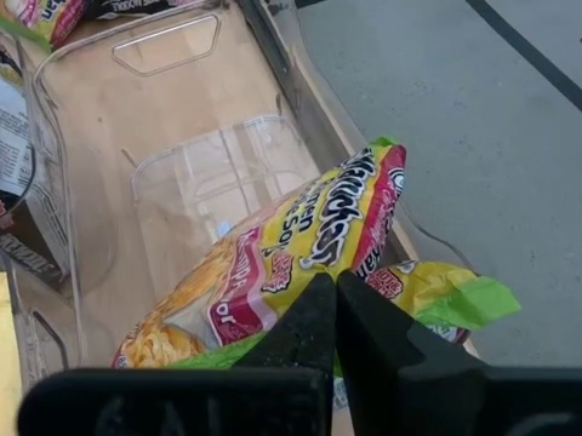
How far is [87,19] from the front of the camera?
42.8 centimetres

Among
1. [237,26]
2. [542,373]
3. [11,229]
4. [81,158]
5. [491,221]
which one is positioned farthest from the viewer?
[491,221]

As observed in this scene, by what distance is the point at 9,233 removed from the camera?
0.652ft

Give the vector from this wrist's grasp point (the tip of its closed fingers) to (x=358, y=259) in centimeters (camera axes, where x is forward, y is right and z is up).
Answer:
(1.6, 1.1, 0.6)

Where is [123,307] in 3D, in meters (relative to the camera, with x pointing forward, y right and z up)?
(0.273, -0.117, -0.062)

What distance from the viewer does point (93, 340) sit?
0.26m

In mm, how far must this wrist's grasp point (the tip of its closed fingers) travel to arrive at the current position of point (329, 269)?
13

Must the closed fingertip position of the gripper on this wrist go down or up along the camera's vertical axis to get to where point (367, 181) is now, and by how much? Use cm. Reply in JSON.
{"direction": "up", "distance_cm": 3.3}

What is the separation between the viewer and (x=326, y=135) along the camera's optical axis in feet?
1.00

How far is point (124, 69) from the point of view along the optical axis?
399mm

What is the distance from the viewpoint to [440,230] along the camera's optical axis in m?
1.20

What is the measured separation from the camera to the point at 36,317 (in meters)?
0.18

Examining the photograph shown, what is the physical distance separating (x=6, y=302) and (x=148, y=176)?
0.580 feet

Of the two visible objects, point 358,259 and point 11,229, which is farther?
point 11,229

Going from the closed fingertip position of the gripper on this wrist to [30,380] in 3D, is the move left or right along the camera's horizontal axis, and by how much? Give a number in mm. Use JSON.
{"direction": "left", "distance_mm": 114}

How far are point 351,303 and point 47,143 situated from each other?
22.4 cm

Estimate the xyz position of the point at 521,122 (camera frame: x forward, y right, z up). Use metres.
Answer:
(1.363, 0.807, 0.333)

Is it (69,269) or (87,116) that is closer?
(69,269)

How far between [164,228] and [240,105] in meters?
0.13

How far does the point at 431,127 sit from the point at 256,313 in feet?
4.62

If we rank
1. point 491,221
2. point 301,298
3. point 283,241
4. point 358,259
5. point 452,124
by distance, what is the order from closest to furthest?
1. point 301,298
2. point 358,259
3. point 283,241
4. point 491,221
5. point 452,124

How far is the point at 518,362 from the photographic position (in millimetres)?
1009

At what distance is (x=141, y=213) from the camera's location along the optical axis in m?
0.31

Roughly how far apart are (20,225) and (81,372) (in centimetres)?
20.6

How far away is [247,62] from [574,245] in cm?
117.5

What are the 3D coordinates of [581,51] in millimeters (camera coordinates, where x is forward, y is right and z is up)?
(1497, 1117, 642)

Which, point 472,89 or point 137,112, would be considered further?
point 472,89
